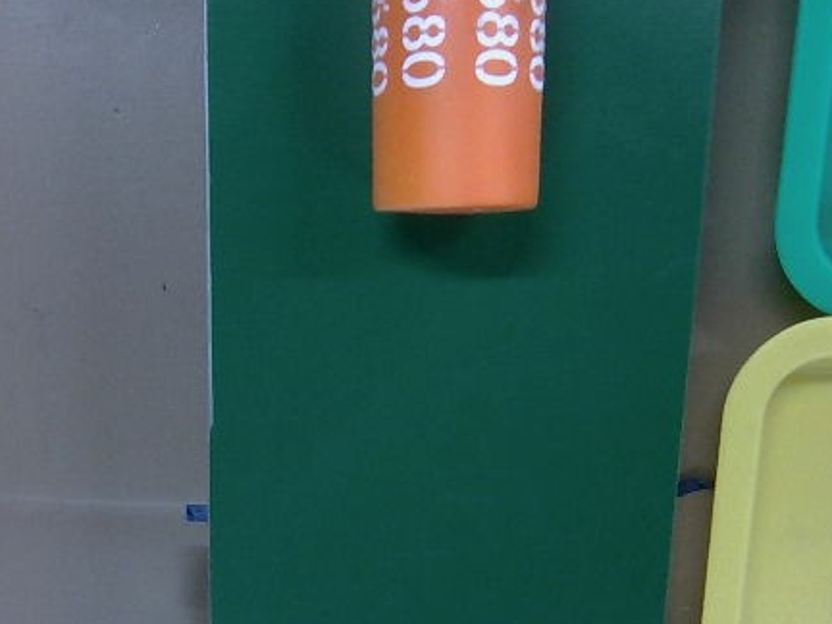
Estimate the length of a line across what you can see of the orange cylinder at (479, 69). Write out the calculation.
Physical size ~ 4.5 cm
Edges: (372, 67), (544, 71)
Size in pixels = sqrt((544 - 372)**2 + (71 - 67)**2) = 172 px
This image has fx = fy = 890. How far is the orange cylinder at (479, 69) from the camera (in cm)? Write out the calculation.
Distance from the camera = focal length * physical size / size in pixels = 890 * 4.5 / 172 = 23.3 cm
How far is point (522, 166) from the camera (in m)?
0.23
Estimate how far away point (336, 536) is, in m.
0.29
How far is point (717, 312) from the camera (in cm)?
33.9
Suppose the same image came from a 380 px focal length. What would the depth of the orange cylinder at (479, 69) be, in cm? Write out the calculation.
Distance from the camera = focal length * physical size / size in pixels = 380 * 4.5 / 172 = 9.9 cm
